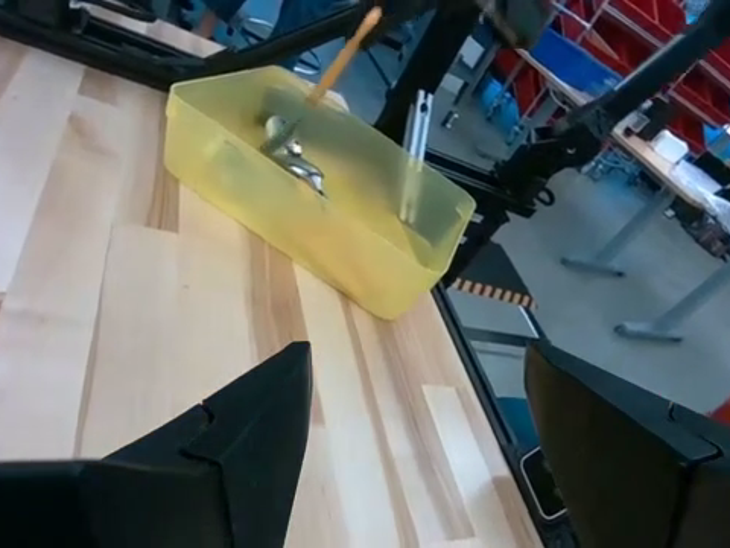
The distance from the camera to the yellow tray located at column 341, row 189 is 528 mm.
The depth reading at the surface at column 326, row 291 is 395 mm.
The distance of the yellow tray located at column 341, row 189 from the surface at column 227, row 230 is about 170 mm.
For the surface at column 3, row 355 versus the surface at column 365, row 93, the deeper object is the surface at column 365, row 93.
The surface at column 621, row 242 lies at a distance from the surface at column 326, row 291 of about 3358 mm.
